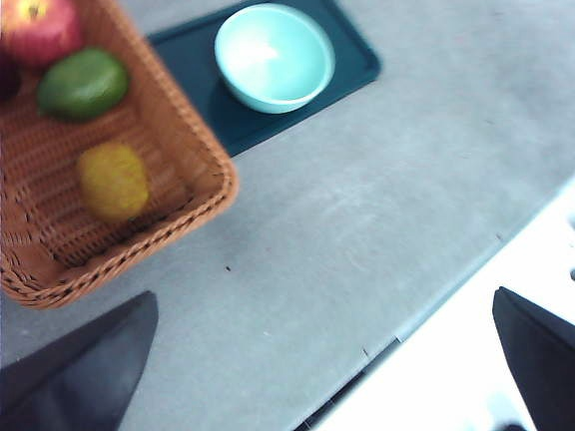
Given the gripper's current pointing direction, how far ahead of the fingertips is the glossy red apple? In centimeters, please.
31.2 cm

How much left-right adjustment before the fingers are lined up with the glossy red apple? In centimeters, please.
left: 24.9 cm

